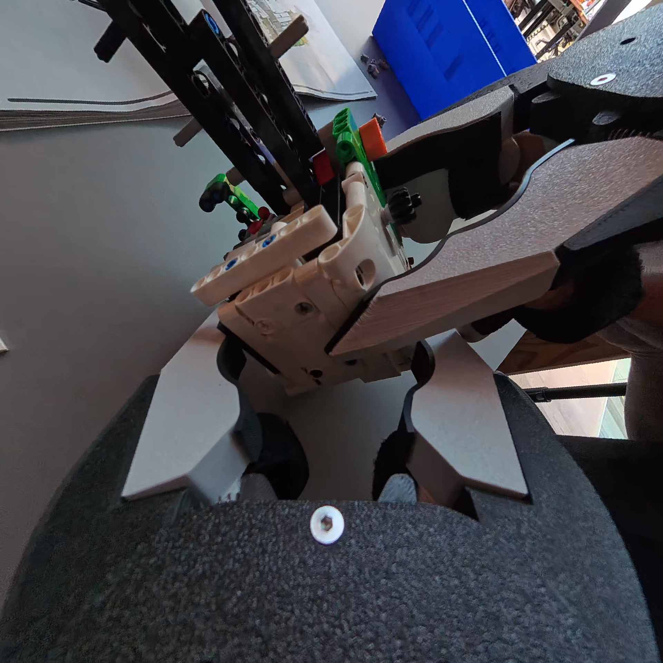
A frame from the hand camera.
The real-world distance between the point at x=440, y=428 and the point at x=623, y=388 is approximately 685 millimeters.
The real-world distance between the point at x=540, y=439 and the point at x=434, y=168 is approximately 123 millimeters.
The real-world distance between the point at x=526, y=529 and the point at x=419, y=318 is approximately 51 millimeters.
